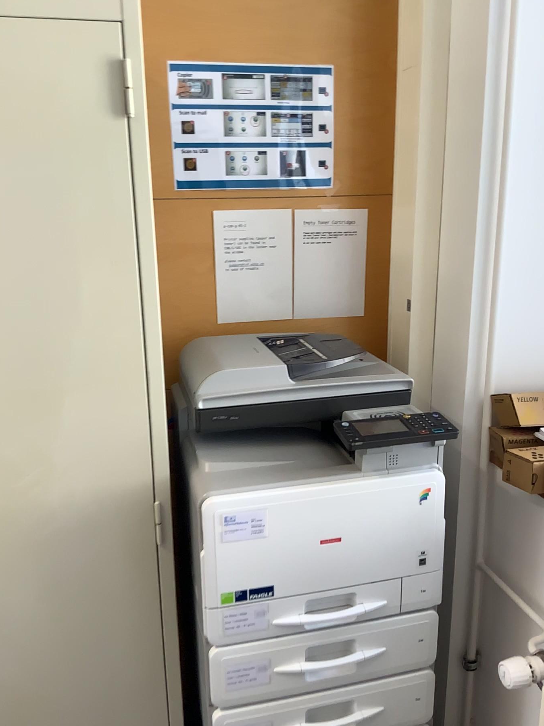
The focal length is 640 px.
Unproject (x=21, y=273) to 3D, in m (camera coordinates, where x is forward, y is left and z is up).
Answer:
(1.10, 0.43, 0.15)

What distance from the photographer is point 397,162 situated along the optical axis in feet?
5.41

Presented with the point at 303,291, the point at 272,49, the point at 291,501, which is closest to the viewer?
the point at 291,501

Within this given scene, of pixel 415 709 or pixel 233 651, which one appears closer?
pixel 233 651

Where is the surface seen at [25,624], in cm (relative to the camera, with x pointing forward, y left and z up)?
(126, 48, -51)

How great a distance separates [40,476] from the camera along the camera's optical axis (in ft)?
3.91

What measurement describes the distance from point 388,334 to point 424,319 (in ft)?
0.54

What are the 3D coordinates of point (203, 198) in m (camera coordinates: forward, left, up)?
(1.64, 0.18, 0.42)

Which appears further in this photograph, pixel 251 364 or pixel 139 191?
pixel 251 364

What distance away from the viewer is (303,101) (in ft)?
5.39

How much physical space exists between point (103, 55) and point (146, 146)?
161mm

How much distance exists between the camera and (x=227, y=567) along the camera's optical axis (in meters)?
1.20

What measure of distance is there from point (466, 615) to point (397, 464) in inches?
27.1

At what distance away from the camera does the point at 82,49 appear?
104cm

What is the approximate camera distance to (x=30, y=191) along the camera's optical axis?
3.53 feet

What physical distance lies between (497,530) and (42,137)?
1297mm

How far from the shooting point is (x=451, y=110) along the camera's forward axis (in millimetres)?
1414

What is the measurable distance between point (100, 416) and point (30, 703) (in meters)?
0.63

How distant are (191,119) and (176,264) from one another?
36 cm

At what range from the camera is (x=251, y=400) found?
1.30 m

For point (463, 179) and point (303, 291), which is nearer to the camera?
point (463, 179)

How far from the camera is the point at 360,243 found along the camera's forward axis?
5.83 feet

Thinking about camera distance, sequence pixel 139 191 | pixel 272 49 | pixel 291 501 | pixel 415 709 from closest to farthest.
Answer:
pixel 139 191
pixel 291 501
pixel 415 709
pixel 272 49
